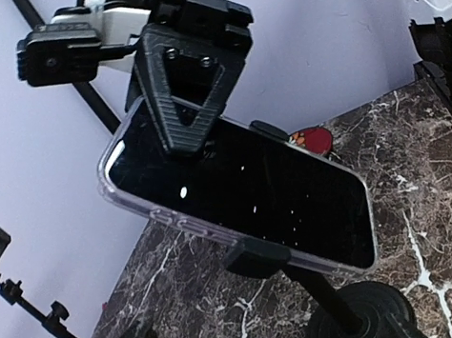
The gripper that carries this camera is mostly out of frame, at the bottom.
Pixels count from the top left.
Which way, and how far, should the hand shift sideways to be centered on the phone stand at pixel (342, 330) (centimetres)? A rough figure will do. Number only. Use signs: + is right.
7
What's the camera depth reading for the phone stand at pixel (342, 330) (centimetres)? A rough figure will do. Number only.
28
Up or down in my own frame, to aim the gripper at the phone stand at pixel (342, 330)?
down
